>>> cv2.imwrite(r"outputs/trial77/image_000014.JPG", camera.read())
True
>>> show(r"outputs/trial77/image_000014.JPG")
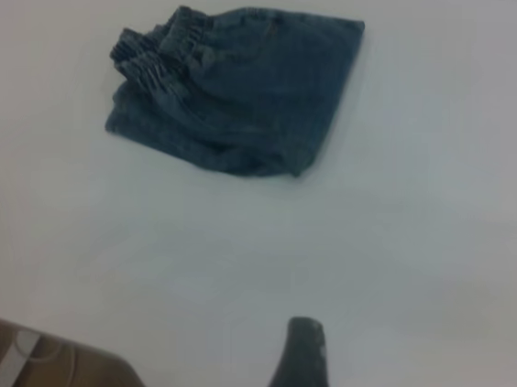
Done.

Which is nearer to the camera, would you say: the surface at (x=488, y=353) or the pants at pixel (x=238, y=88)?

surface at (x=488, y=353)

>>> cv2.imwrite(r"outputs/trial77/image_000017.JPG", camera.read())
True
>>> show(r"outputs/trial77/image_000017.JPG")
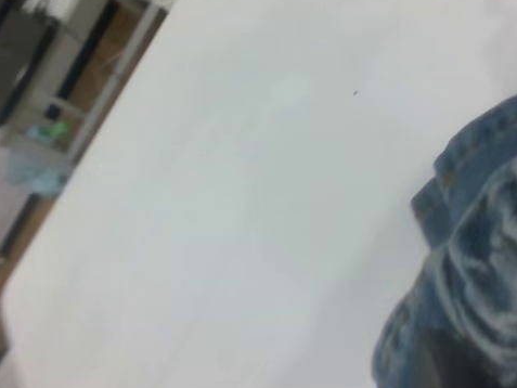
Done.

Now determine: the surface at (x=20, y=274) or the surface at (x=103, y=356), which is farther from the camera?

surface at (x=20, y=274)

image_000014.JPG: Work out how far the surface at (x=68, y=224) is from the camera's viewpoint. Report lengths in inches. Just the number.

23.6

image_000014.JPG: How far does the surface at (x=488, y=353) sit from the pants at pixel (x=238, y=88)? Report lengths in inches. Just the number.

14.6

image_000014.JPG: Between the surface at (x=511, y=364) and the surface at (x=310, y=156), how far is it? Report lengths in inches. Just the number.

10.5

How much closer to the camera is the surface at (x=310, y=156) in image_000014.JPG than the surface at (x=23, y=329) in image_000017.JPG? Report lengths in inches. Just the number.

6.3

